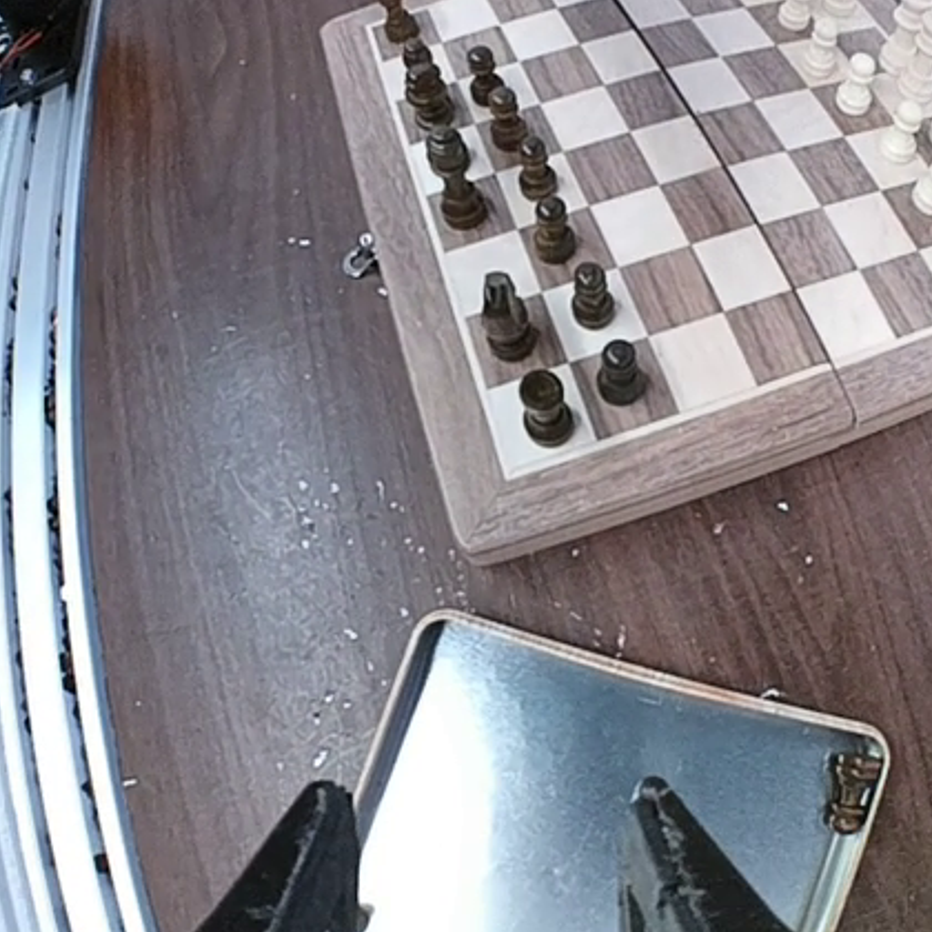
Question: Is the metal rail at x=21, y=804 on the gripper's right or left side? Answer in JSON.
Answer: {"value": "left"}

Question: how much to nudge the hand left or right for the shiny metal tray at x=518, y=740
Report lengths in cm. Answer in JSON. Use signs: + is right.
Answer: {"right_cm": 1.3}

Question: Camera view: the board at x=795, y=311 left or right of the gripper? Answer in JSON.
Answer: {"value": "right"}

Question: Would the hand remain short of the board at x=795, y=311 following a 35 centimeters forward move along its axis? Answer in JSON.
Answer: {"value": false}

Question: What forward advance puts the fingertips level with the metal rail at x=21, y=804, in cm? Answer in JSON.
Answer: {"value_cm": 10.2}

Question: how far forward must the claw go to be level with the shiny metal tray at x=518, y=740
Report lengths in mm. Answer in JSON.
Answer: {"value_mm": 112}

